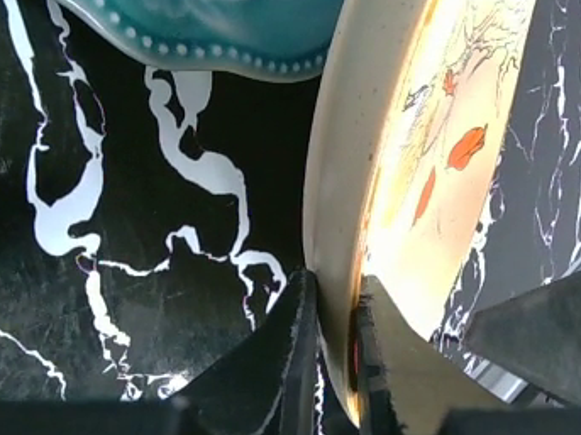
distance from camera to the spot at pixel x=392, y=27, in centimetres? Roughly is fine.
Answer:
11
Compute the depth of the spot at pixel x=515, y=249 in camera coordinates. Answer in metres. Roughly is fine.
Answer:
0.36
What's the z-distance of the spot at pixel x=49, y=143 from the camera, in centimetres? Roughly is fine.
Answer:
16
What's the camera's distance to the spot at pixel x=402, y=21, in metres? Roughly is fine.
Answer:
0.11
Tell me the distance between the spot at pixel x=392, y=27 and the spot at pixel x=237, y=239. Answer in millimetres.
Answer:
113
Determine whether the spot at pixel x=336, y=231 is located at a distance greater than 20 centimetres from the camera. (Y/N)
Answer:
N
